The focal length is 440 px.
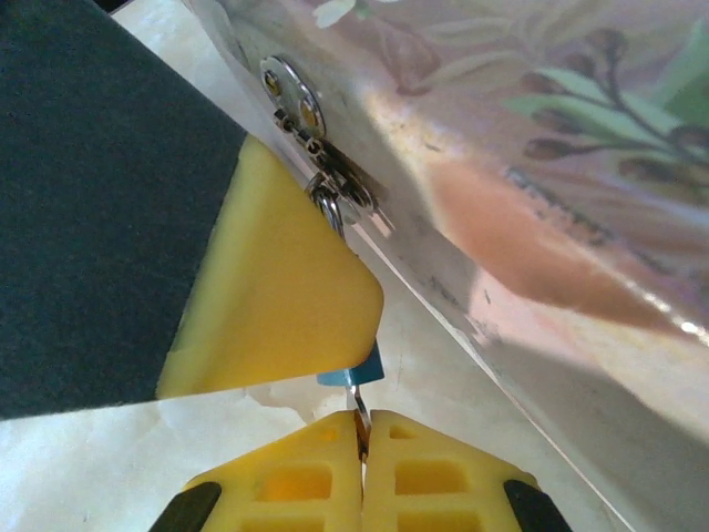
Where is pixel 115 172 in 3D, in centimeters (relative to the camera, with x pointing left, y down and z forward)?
(2.8, -1.2, 5.1)

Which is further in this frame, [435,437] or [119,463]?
[119,463]

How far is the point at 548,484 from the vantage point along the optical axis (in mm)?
113

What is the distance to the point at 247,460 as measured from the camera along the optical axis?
0.070m

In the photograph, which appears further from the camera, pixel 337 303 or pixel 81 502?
pixel 81 502

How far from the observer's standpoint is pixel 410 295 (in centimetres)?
14.9

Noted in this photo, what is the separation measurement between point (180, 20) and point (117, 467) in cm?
27.6

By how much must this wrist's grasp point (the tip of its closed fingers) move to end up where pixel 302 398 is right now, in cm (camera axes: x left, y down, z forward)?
(1.8, 0.7, 5.0)

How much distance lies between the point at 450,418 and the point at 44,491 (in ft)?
0.475

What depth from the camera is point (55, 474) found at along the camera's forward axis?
0.155 m

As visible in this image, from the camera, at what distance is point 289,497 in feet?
0.233

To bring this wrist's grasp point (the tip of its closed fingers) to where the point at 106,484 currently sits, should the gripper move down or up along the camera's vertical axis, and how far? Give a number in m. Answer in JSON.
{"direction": "down", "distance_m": 0.038}

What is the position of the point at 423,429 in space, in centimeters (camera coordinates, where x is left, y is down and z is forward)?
(-1.3, 3.0, 8.2)

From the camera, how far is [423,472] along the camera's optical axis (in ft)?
0.234

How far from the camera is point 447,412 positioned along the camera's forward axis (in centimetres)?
12.9

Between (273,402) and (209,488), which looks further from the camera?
(273,402)

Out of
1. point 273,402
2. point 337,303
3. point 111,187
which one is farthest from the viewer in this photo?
point 273,402

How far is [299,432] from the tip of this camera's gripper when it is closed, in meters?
0.017

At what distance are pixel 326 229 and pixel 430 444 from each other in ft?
0.135

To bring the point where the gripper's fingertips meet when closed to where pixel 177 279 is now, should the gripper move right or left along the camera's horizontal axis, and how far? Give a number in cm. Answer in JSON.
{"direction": "left", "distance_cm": 2.2}

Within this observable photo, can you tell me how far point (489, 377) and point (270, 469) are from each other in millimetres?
80

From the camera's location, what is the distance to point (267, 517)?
58 mm

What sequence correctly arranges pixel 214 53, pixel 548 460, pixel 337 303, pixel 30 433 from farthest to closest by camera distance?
pixel 214 53 > pixel 30 433 > pixel 548 460 > pixel 337 303

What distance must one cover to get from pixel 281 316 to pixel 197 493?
0.091ft

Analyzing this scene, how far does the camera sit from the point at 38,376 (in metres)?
0.046

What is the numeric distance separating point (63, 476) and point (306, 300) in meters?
0.148

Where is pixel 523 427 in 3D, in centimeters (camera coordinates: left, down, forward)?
(-4.7, 4.4, 12.1)
